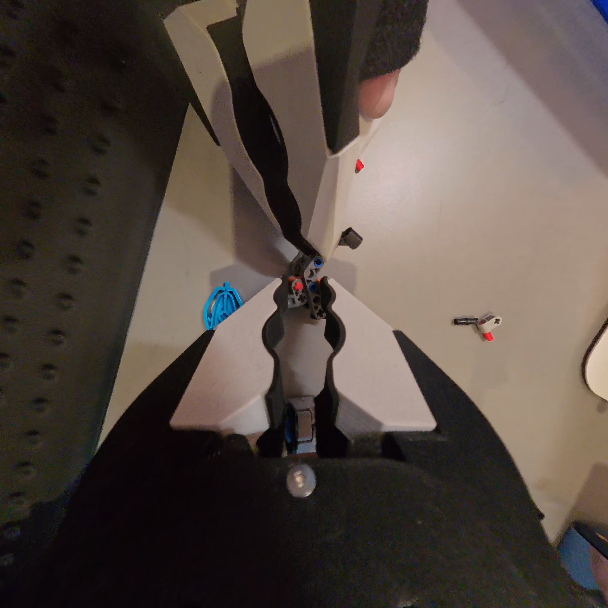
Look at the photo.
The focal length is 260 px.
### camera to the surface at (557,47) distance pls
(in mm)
166

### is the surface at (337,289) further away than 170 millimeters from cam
no

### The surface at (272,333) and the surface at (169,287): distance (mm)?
103

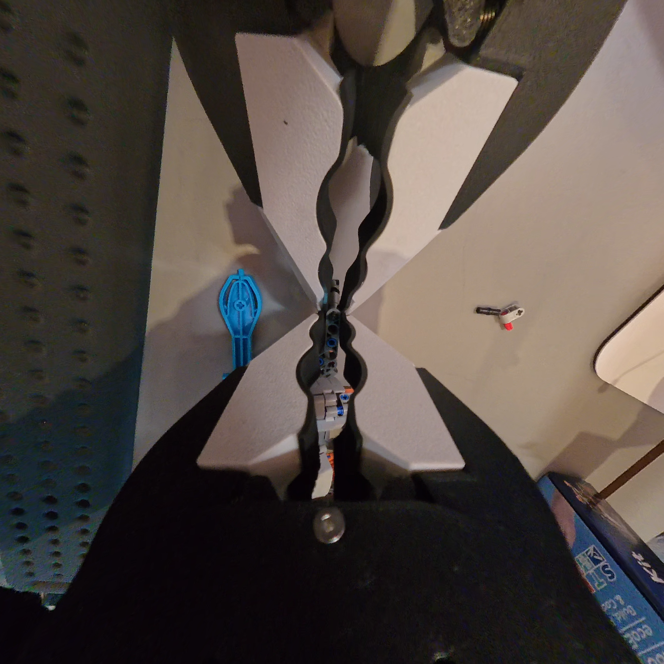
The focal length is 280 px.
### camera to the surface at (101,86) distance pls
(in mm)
118

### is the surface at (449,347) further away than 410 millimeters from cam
no

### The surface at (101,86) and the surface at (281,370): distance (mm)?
145

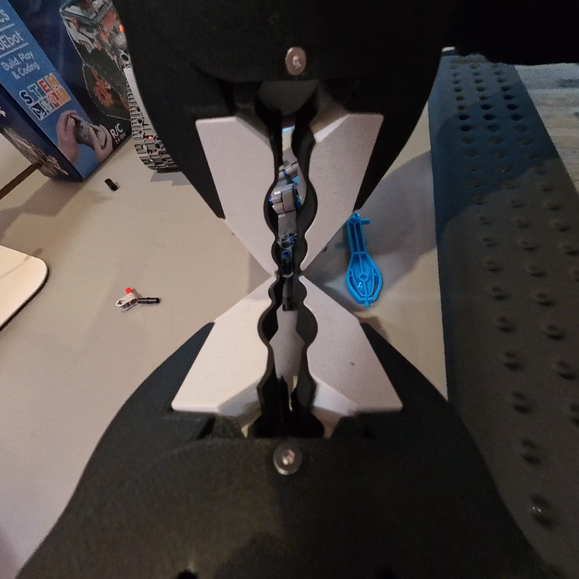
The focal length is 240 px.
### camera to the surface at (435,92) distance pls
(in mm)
299

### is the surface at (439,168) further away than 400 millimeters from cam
no

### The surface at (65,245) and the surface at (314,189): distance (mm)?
282

